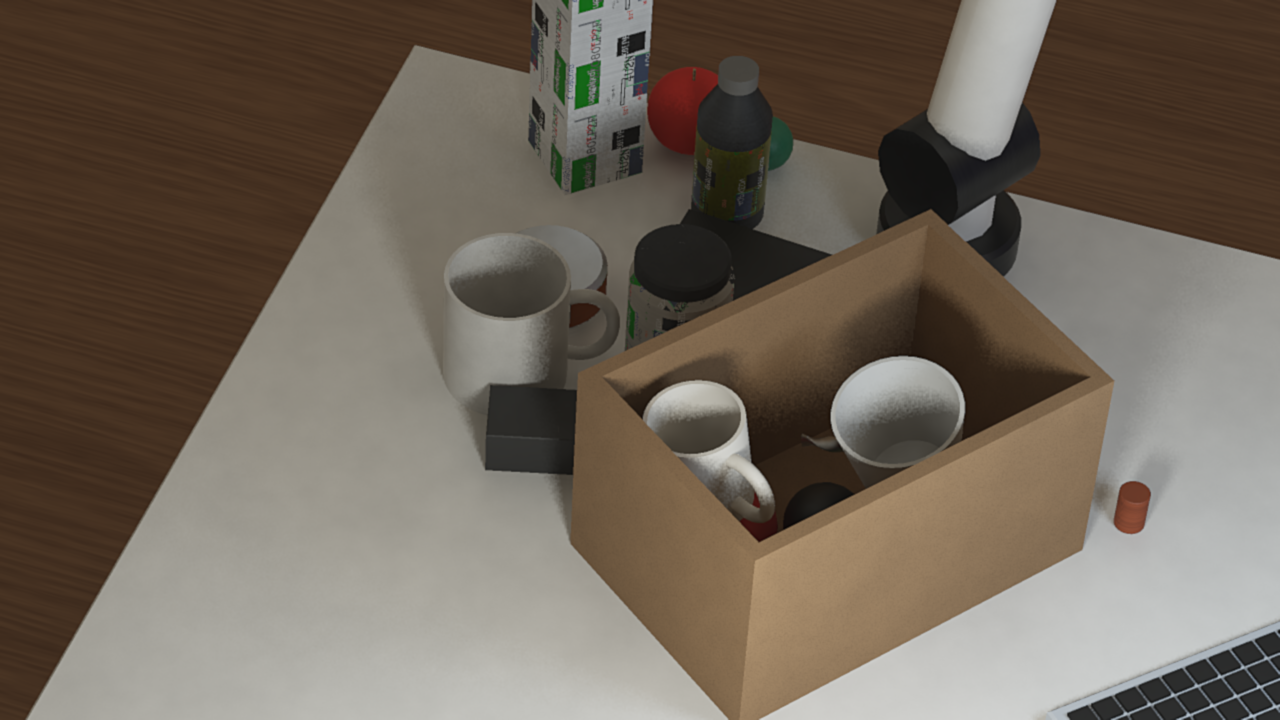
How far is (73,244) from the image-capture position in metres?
3.776

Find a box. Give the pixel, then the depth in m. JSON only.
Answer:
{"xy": [531, 430], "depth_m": 2.657}

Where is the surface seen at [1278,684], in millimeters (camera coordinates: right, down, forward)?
(432, 220, 2547)

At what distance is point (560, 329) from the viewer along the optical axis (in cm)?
268.3

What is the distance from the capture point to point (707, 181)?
283.2 centimetres

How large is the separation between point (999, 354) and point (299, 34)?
1.569 metres

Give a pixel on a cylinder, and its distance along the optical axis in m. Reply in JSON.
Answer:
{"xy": [1132, 507], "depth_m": 2.642}

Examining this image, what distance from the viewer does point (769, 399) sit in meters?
2.647

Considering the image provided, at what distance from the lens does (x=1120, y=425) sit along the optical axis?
2.737 m

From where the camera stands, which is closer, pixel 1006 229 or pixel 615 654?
pixel 615 654

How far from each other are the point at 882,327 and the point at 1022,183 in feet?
4.124

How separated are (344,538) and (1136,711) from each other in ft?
1.836

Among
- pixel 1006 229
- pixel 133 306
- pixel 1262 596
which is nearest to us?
pixel 1262 596

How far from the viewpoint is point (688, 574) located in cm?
249.0

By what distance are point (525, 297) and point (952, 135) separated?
1.092 feet

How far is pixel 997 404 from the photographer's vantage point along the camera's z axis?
2646 mm

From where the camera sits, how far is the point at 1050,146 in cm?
394.5

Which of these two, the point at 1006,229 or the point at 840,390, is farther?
the point at 1006,229

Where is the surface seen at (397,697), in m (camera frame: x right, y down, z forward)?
(-0.163, 0.227, 2.527)
